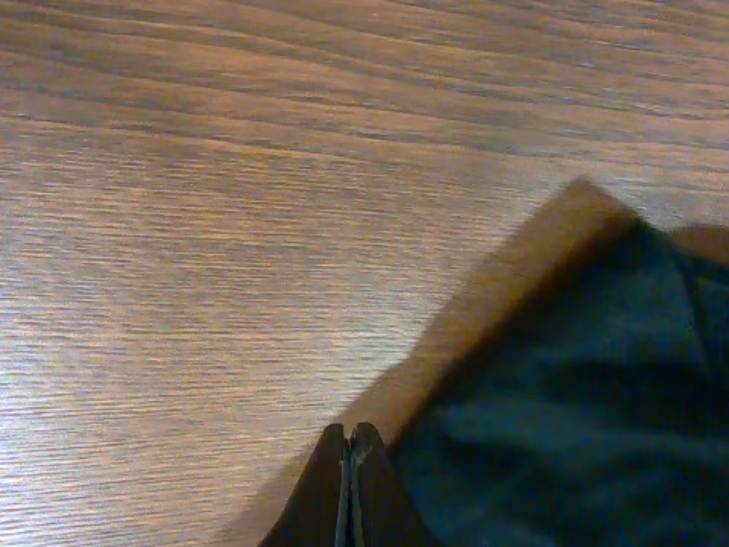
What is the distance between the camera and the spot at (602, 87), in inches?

5.6 in

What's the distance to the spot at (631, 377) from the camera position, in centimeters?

17.3 cm

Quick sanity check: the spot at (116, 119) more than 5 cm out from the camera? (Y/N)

Y

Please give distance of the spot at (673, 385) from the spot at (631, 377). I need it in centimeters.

1.8 cm

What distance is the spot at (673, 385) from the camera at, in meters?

0.176 m

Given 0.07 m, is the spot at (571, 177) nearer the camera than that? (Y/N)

N

